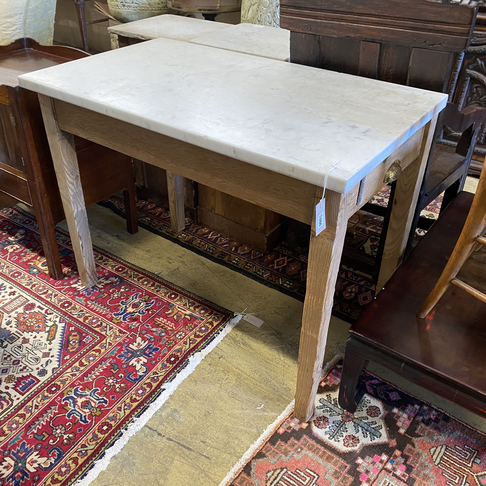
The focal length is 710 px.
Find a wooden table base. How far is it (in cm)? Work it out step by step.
Pixel: (249, 190)
Edge pixels: (50, 144), (401, 260)
Size in the image = sqrt((401 - 50)^2 + (260 - 144)^2) = 370 px
Real size ≈ 104.8 cm
Distance from the camera = focal length * real size / size in the image = 710 * 104.8 / 370 = 201.1 cm
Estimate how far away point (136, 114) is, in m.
1.931
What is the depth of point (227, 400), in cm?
219.1
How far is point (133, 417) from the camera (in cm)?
213.9
